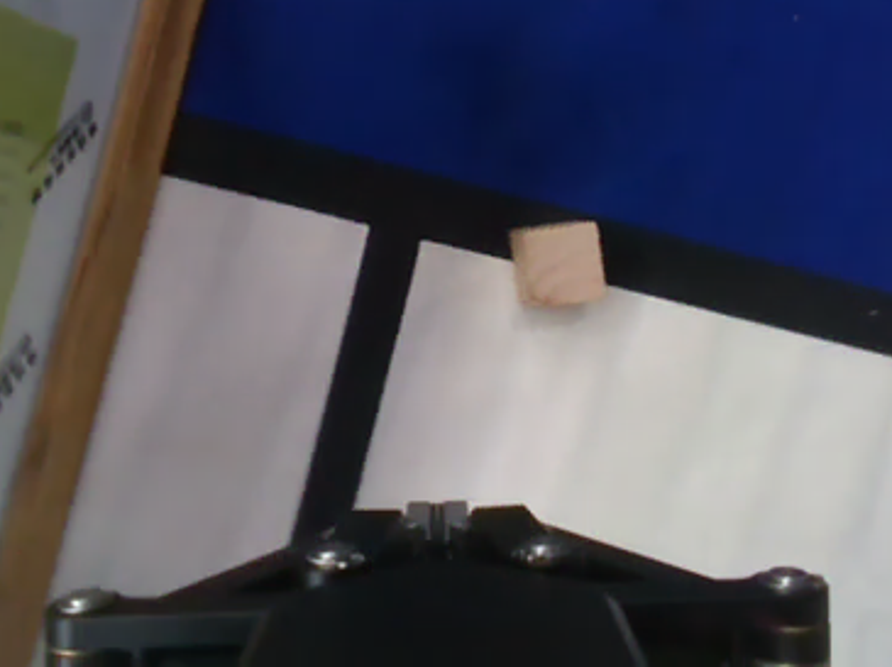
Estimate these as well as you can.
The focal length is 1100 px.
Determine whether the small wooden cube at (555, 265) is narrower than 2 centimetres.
no
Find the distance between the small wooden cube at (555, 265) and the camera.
41.7 centimetres, roughly.
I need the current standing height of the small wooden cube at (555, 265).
It stands 2.6 centimetres high.
